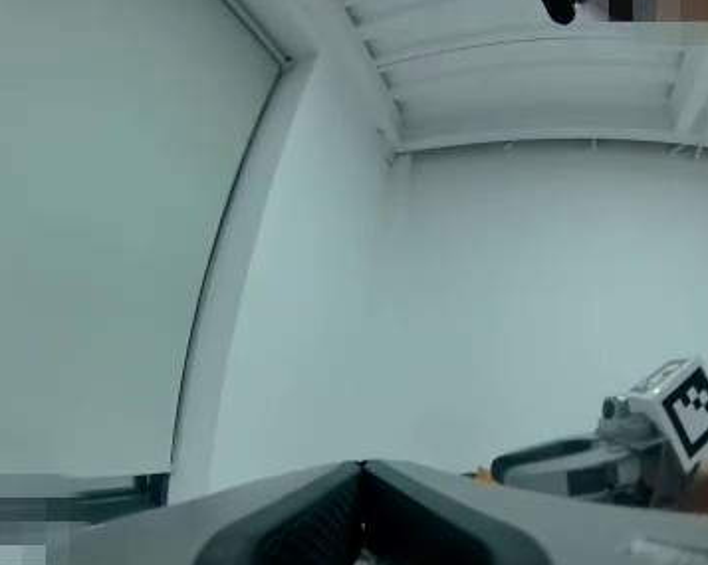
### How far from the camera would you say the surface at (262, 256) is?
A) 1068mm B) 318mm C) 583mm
A

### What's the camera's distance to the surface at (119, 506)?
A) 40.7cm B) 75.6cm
B

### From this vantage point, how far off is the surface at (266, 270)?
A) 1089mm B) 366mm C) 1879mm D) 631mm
A

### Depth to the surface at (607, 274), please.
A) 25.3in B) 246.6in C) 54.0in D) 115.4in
C

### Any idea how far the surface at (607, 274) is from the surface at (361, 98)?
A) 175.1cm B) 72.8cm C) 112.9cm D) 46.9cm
A

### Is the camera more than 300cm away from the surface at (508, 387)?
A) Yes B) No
B

